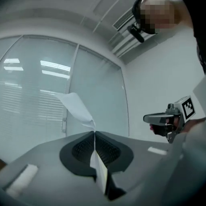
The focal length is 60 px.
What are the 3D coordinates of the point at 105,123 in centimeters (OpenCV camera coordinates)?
(3.2, 27.6, 78.5)

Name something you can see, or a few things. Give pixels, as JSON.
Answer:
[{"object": "sheet", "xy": [75, 105]}]

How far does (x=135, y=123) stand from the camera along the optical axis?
1066 mm

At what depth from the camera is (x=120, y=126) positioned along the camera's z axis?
3.136 ft

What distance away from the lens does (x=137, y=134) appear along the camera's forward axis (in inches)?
38.71

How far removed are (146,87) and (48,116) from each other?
1575 mm

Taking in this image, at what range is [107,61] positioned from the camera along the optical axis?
114.1cm

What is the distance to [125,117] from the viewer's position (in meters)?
1.094

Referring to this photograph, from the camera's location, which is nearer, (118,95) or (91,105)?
(91,105)

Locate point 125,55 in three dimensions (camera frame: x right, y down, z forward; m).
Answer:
(0.726, -1.496, 1.594)

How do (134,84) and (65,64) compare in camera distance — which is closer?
(65,64)

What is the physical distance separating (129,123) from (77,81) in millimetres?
1143

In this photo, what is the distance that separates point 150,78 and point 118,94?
755 millimetres

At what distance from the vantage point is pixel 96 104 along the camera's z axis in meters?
0.769

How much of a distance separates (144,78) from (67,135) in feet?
5.338

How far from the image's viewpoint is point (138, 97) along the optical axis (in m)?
1.163

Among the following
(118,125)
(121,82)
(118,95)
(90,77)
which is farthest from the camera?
(121,82)

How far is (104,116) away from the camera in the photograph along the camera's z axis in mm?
796
